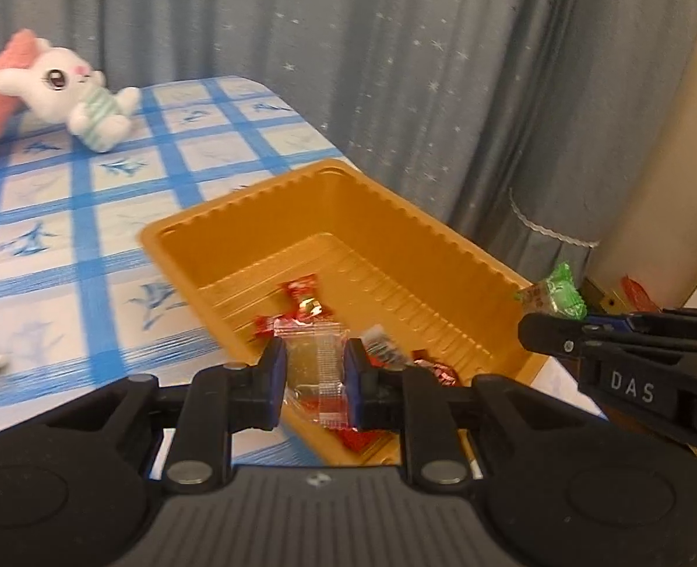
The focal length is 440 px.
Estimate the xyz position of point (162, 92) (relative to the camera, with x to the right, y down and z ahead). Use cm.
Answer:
(-31.3, -31.9, 63.7)

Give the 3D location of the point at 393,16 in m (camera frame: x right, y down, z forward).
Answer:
(0.118, -0.638, 0.905)

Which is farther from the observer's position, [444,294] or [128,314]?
[444,294]

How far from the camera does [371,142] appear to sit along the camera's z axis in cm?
117.0

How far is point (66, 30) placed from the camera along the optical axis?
1.661 feet

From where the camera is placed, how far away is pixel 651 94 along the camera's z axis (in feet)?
2.936

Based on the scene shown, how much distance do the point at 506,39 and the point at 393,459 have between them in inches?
42.78

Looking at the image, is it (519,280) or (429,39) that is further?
(429,39)

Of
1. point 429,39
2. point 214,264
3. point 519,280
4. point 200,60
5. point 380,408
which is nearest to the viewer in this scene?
point 380,408

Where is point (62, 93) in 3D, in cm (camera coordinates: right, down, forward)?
(-32.9, -21.3, 38.6)

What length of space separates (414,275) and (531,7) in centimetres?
110.2

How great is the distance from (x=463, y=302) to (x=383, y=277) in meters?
0.081

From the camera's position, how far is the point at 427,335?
0.364 m

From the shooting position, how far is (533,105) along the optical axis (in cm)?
124.2

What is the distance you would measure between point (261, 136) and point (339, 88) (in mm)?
440

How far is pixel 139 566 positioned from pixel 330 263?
370mm

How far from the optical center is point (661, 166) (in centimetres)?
113.6

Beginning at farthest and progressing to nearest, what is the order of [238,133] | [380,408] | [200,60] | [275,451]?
[200,60] > [238,133] > [275,451] > [380,408]

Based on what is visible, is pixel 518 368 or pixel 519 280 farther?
pixel 519 280

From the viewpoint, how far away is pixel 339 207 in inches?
16.69

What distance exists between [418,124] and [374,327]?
94.5 centimetres

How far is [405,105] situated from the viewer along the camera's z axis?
43.21 inches

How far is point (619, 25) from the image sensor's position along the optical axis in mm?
791
